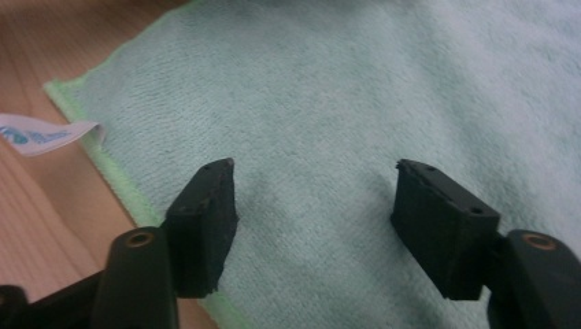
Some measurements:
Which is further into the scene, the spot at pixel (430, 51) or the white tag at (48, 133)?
spot at pixel (430, 51)
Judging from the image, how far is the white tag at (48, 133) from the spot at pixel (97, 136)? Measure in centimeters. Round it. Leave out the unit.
2
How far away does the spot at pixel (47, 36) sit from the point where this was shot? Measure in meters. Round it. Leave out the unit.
0.15
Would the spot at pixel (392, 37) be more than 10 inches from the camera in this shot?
No.
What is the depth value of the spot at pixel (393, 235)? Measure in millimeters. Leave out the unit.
105
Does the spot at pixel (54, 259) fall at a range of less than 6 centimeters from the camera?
No.
